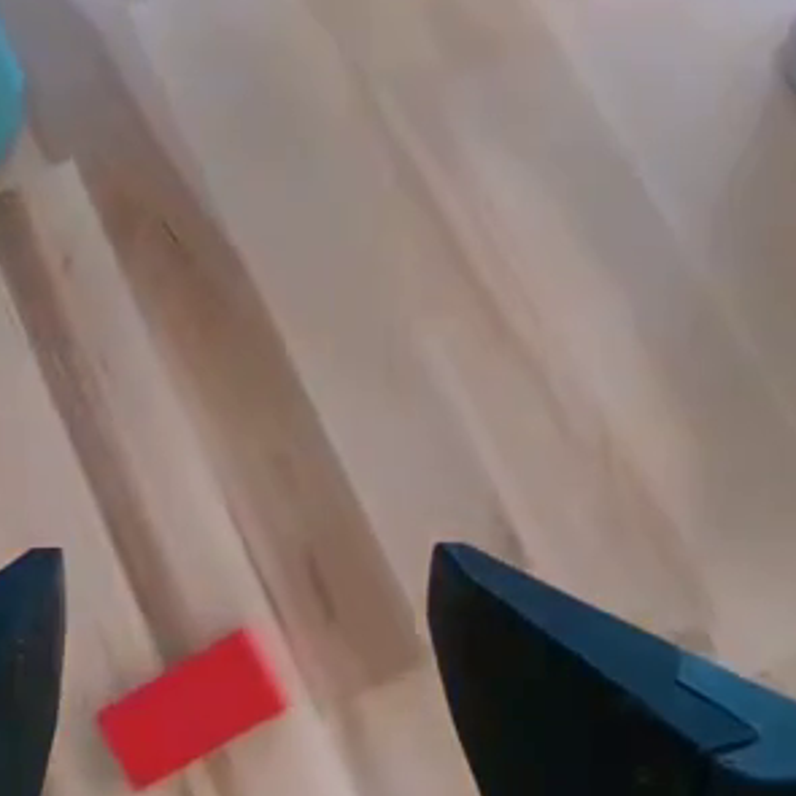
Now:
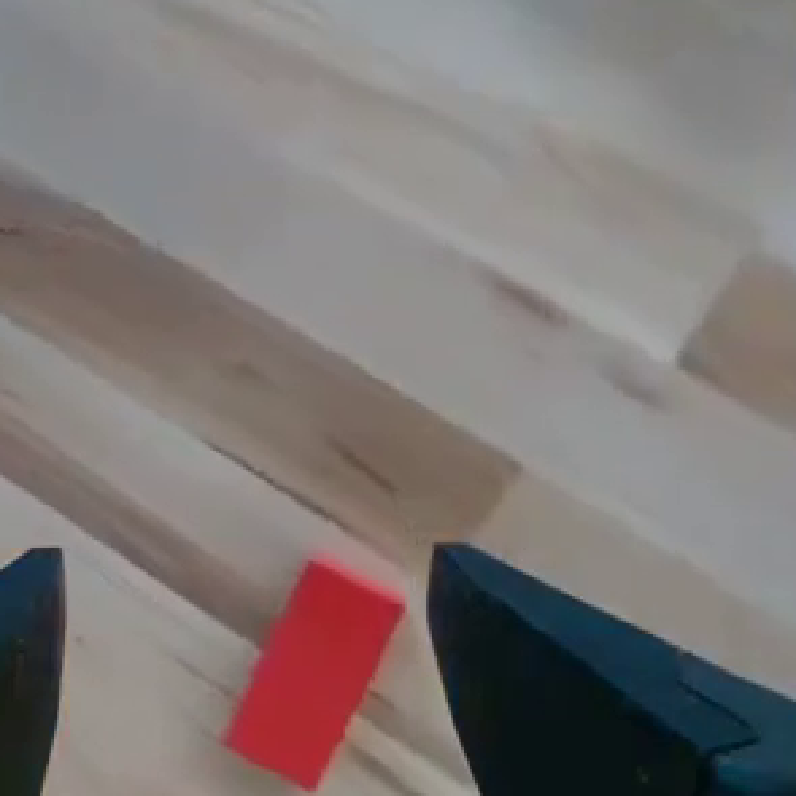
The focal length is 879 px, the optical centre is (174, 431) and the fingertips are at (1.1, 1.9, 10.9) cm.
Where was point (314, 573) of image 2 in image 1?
[237, 639]
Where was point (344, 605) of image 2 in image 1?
[243, 676]
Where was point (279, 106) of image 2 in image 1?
[429, 287]
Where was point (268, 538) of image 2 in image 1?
[223, 594]
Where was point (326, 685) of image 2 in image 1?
[197, 723]
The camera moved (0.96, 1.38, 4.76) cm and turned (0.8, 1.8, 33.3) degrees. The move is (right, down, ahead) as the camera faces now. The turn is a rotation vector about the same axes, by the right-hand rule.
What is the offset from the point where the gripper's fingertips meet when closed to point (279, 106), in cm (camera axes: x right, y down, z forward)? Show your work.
Match in image 1: (429, 287)
Lens distortion: small
Without the rotation = (429, 287) rotated by (-0.8, -1.8, -33.3) degrees = (284, 192)
Disparity in y = 192 - 106 = 86 px
Pixels from centre = 192 - 431 = -239 px
Depth = (focal length · move down - pixels from centre · move ahead) / disparity = (879 · 1.38 - (-239) · 4.76) / 86 = (1213.02 - (-1137.64)) / 86 = 2350.66 / 86 = 27.3 cm
Right of the camera = (x - centre x) · depth / focal length = (279 - 174) · 27.3 / 879 = 3.3 cm
Down from the camera = (y - centre y) · depth / focal length = (106 - 431) · 27.3 / 879 = -10.1 cm
From the fingertips = (right, down, depth) - fingertips = (3.3, -10.1, 27.3) - (1.1, 1.9, 10.9) = (2.2, -12.0, 16.4) cm
Between the fingers? no
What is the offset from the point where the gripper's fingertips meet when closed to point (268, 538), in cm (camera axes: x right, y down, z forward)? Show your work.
Match in image 1: (223, 594)
Lens distortion: small
Without the rotation = (223, 594) rotated by (-0.8, -1.8, -33.3) degrees = (282, 560)
Disparity in y = 560 - 538 = 22 px
Pixels from centre = 560 - 431 = 129 px
Depth = (focal length · move down - pixels from centre · move ahead) / disparity = (879 · 1.38 - 129 · 4.76) / 22 = (1213.02 - 614.04) / 22 = 598.98 / 22 = 27.2 cm
Right of the camera = (x - centre x) · depth / focal length = (268 - 174) · 27.2 / 879 = 2.9 cm
Down from the camera = (y - centre y) · depth / focal length = (538 - 431) · 27.2 / 879 = 3.3 cm
From the fingertips = (right, down, depth) - fingertips = (2.9, 3.3, 27.2) - (1.1, 1.9, 10.9) = (1.8, 1.4, 16.3) cm
Between the fingers? no
